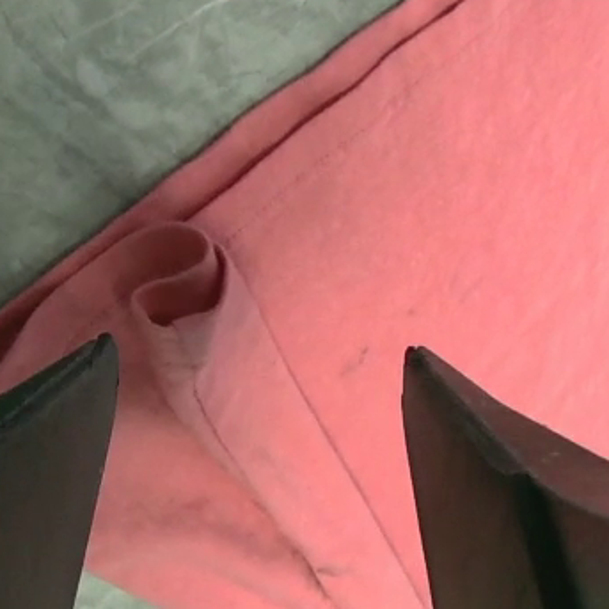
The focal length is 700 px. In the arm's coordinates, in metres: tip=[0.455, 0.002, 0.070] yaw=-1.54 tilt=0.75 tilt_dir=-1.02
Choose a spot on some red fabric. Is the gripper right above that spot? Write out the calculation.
Red fabric: pixel (492, 187)
Spot straight below the gripper: (176, 290)
Error right in the image ≈ 0.144 m
Error up in the image ≈ -0.014 m, after correcting for the viewing angle (in raw pixels, the point is above the landing spot)
Image right, in the arm's axes = (cos(yaw), sin(yaw)) = (cos(-1.54), sin(-1.54)) = (0.031, -1.000)
Image up, in the arm's axes = (-sin(yaw), cos(yaw)) = (1.000, 0.031)
Move = error right × image right + error up × image up = 0.144 × (0.031, -1.000) + (-0.014) × (1.000, 0.031) = (-0.010, -0.144) m
Goal = tip + move = (0.455, 0.002) + (-0.010, -0.144) = (0.445, -0.142) m
Distance to move = √((-0.010)² + (-0.144)²) = 0.144 m
Lined up (within 0.02 m)? 0.144 ≥ 0.02, so no
